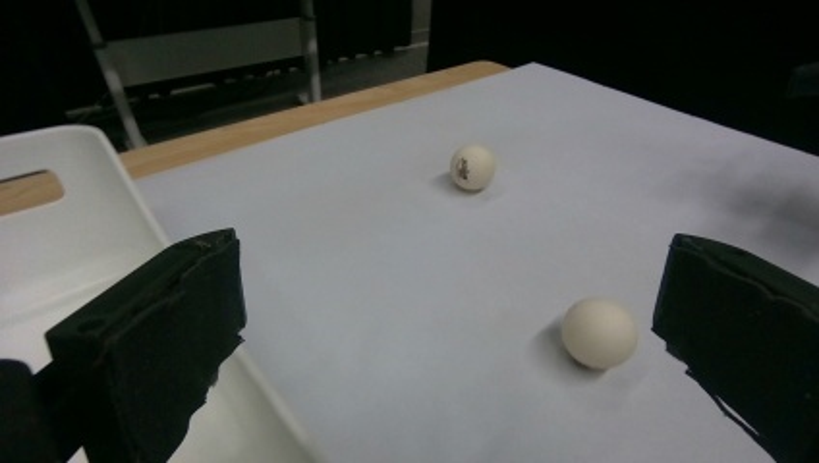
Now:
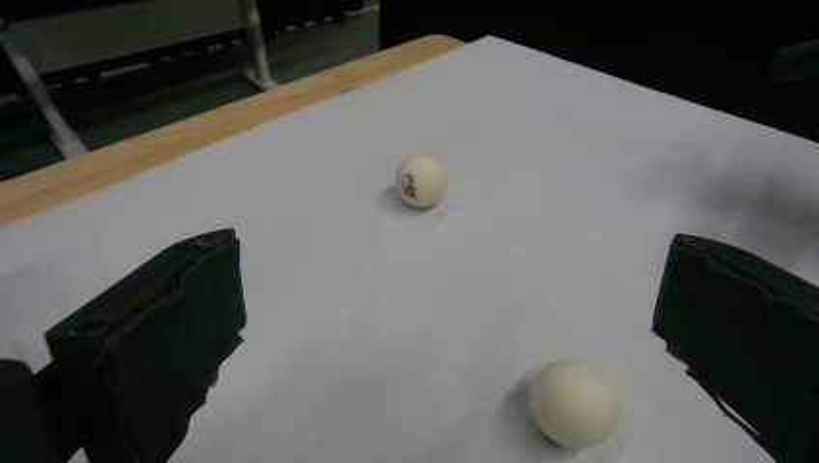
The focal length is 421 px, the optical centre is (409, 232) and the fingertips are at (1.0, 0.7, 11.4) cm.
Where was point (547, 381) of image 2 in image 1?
[574, 312]
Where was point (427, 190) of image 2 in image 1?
[478, 173]
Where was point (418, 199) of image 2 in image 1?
[469, 181]
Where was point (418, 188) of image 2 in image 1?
[470, 170]
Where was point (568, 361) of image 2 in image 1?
[593, 299]
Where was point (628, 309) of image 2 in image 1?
[645, 283]
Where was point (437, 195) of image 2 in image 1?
[486, 180]
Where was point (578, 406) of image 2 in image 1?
[601, 328]
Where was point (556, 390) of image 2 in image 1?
[582, 318]
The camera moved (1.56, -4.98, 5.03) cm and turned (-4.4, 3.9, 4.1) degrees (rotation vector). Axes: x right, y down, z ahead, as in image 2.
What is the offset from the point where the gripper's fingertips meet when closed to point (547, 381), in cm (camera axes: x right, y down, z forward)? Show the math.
Same point in image 1: (574, 312)
Lens distortion: small
Without the rotation = (574, 312) rotated by (4.4, -3.9, -4.1) degrees = (544, 267)
Disparity in y = 267 - 381 = -114 px
Pixels from centre = 267 - 232 = 35 px
Depth = (focal length * move down - pixels from centre * move ahead) / disparity = (421 * (-4.98) - 35 * 5.03) / (-114) = (-2096.58 - 176.05) / (-114) = -2272.63 / (-114) = 19.9 cm
Right of the camera = (x - centre x) * depth / focal length = (547 - 409) * 19.9 / 421 = 6.5 cm
Down from the camera = (y - centre y) * depth / focal length = (381 - 232) * 19.9 / 421 = 7.0 cm
Offset = (right, down, depth) - fingertips = (6.5, 7.0, 19.9) - (1.0, 0.7, 11.4) = (5.5, 6.3, 8.5) cm
Between the fingers? no
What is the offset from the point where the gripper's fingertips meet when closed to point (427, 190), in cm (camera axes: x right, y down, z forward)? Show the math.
Same point in image 1: (478, 173)
Lens distortion: small
Without the rotation = (478, 173) rotated by (4.4, -3.9, -4.1) degrees = (444, 136)
Disparity in y = 136 - 190 = -54 px
Pixels from centre = 136 - 232 = -96 px
Depth = (focal length * move down - pixels from centre * move ahead) / disparity = (421 * (-4.98) - (-96) * 5.03) / (-54) = (-2096.58 - (-482.88)) / (-54) = -1613.7 / (-54) = 29.9 cm
Right of the camera = (x - centre x) * depth / focal length = (427 - 409) * 29.9 / 421 = 1.3 cm
Down from the camera = (y - centre y) * depth / focal length = (190 - 232) * 29.9 / 421 = -3.0 cm
Offset = (right, down, depth) - fingertips = (1.3, -3.0, 29.9) - (1.0, 0.7, 11.4) = (0.3, -3.7, 18.5) cm
Between the fingers? no
